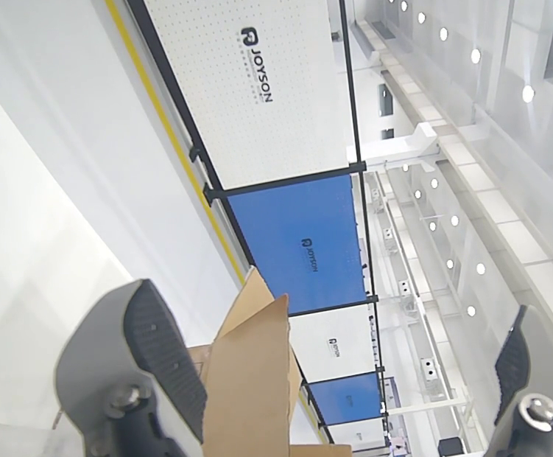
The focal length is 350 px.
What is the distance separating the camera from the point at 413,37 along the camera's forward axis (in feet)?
29.024

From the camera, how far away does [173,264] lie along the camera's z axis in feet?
6.517

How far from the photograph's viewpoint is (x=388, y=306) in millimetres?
6945

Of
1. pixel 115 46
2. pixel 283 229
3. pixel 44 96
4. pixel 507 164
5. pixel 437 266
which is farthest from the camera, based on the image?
pixel 437 266

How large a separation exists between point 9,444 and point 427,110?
28.762ft

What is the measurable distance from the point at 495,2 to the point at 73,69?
6.807 meters

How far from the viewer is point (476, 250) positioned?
6.475 m

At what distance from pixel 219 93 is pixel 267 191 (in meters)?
0.682

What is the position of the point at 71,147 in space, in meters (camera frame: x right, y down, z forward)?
(-0.746, -0.287, 1.463)

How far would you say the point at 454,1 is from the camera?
6981mm

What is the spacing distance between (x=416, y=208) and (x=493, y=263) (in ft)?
8.148

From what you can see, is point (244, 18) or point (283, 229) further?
point (283, 229)

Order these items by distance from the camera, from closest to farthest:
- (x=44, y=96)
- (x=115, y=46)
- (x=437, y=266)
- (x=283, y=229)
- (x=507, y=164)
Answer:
(x=44, y=96)
(x=115, y=46)
(x=283, y=229)
(x=507, y=164)
(x=437, y=266)

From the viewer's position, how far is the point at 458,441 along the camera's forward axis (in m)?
5.336

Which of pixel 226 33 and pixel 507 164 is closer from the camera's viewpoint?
pixel 226 33

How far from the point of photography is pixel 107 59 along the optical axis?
183.0cm

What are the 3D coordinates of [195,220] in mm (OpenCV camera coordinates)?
(-506, -48, 2384)

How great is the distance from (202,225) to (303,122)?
92.6cm

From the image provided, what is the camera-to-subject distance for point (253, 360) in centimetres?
30.7

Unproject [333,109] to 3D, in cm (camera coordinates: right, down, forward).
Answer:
(35.4, -73.1, 228.3)

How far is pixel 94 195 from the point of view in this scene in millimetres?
1521

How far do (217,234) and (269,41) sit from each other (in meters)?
1.269
